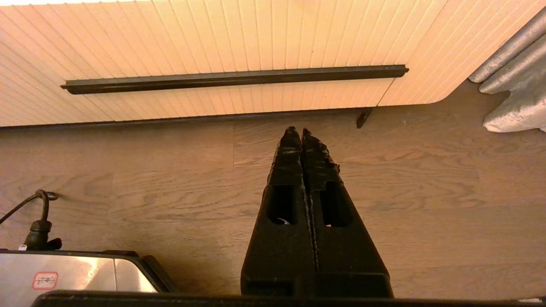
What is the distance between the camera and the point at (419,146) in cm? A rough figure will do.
70
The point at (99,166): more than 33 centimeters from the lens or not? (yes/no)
yes
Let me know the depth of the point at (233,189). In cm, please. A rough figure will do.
68
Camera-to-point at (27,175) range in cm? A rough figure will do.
70
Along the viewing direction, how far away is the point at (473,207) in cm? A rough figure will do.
64
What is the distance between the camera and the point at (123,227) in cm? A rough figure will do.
66
